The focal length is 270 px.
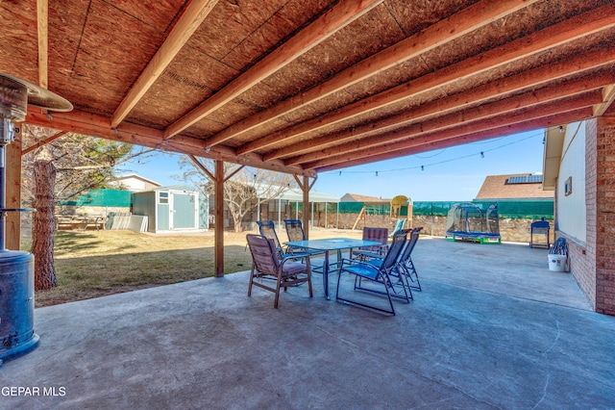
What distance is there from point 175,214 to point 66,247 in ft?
16.8

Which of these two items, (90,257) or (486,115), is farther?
(90,257)

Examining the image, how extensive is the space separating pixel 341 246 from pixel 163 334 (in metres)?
2.48

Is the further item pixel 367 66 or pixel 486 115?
pixel 486 115

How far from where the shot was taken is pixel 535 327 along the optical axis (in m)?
2.88

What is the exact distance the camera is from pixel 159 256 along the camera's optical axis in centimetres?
697

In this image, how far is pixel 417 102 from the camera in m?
3.35

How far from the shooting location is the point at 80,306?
342 cm

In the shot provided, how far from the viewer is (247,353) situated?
7.59 ft

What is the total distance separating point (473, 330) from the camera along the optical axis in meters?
2.80

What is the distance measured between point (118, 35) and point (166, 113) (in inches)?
65.9

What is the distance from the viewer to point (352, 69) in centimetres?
245

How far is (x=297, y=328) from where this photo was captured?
2.81 m

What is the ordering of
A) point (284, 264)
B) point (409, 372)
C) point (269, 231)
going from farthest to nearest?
point (269, 231) > point (284, 264) > point (409, 372)

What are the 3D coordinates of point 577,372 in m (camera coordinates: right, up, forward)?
(2.08, -1.29, 2.06)

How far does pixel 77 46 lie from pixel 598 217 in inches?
222

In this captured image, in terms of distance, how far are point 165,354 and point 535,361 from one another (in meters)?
3.12

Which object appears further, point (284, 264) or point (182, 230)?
point (182, 230)

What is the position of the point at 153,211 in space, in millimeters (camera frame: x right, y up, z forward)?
(-7076, -287, 12297)

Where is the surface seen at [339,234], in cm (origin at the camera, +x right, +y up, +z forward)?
(155, -142, 1295)

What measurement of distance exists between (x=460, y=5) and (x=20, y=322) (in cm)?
421

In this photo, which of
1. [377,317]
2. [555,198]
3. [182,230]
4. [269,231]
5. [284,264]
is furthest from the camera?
[182,230]

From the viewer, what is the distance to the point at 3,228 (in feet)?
7.84
